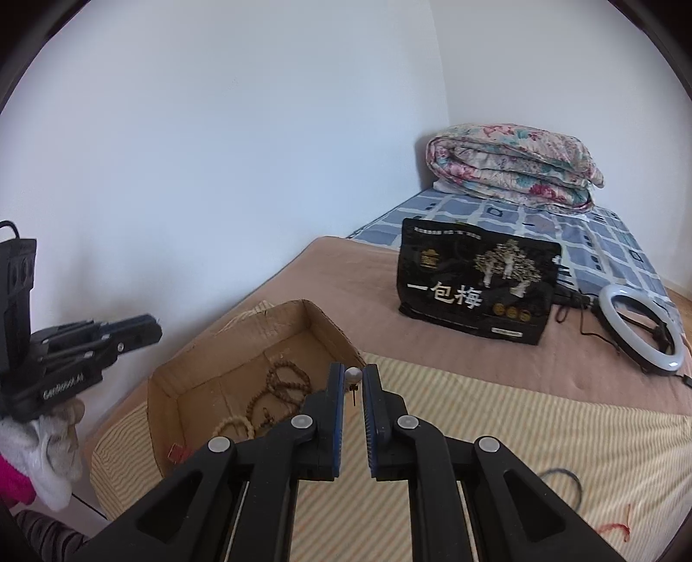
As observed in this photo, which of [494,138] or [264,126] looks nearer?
[264,126]

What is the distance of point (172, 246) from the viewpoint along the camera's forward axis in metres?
0.38

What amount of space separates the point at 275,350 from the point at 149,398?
0.20m

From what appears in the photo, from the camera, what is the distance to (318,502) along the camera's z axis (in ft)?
0.68

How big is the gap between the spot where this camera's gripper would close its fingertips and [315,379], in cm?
21.0

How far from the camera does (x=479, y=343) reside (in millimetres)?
348

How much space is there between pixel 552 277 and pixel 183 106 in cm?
61.8

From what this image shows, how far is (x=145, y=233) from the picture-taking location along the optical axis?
32.7 centimetres

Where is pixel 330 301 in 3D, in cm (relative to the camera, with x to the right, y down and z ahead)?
(-3.0, 0.3, 47.0)

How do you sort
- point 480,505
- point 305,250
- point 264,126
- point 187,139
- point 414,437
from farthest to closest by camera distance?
point 305,250
point 264,126
point 187,139
point 414,437
point 480,505

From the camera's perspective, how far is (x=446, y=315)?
37.5cm

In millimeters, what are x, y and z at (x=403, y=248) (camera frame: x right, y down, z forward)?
(81, -75, 378)

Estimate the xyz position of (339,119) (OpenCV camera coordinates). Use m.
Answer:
(-0.022, -0.477, 0.584)

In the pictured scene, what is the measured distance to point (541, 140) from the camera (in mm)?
632

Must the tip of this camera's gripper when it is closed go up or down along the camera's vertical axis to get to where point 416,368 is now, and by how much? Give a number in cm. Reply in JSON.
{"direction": "down", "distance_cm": 5.1}

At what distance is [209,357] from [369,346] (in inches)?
8.97

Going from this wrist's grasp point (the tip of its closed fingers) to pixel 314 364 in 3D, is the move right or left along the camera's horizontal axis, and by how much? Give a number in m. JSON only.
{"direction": "left", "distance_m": 0.045}

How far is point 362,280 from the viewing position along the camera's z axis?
1.670 feet

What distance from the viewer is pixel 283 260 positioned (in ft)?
1.94

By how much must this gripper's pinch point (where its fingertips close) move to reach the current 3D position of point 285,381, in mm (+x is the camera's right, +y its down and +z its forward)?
(-82, 69, 198)

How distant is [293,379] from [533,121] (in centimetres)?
154.8

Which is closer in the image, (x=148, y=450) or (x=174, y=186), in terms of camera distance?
(x=148, y=450)

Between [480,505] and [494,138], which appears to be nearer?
[480,505]

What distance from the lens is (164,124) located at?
0.924ft

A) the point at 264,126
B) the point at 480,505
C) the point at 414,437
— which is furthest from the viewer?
the point at 264,126

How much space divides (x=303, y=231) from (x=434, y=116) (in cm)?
97.9

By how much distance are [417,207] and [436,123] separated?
1.960ft
